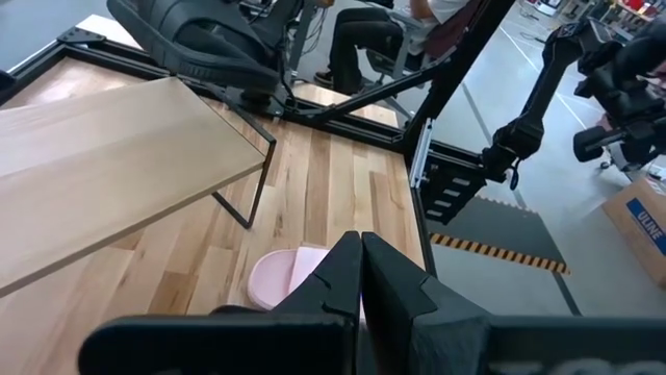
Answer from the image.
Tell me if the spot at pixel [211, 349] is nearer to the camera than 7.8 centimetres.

yes

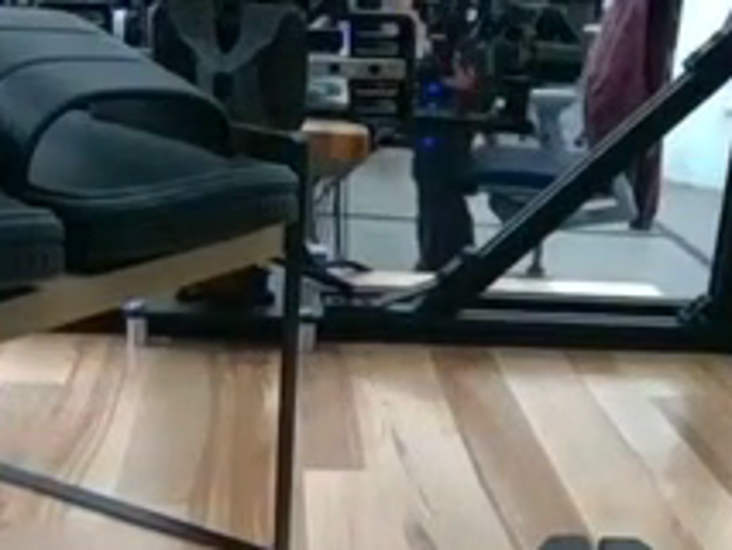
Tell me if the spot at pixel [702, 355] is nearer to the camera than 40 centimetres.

no

